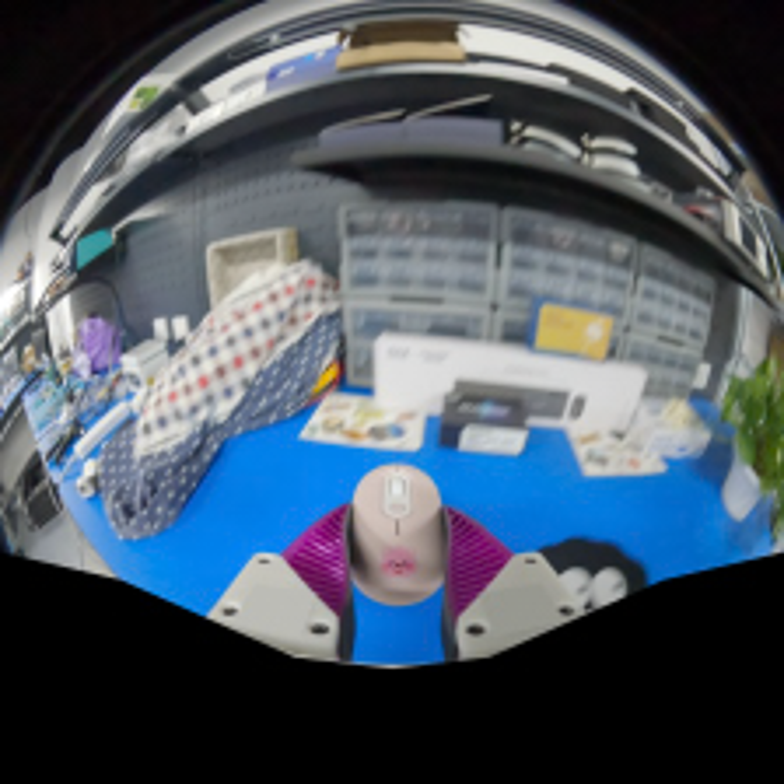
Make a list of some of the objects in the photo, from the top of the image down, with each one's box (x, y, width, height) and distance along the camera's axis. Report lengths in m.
beige basket: [206, 228, 92, 80], 0.744 m
checkered cloth: [136, 262, 204, 196], 0.519 m
yellow card: [536, 304, 76, 56], 0.453 m
checkered cloth: [98, 315, 242, 224], 0.321 m
cardboard box: [374, 332, 274, 98], 0.548 m
black small box: [441, 382, 87, 73], 0.483 m
sticker sheet: [301, 392, 123, 60], 0.574 m
sticker sheet: [567, 430, 101, 46], 0.462 m

